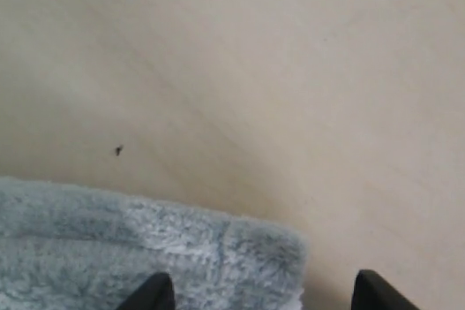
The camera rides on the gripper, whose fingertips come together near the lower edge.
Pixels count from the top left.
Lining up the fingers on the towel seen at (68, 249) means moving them 5.4cm to the left and 1.3cm up.
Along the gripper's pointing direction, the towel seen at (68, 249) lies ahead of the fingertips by 0.8cm.
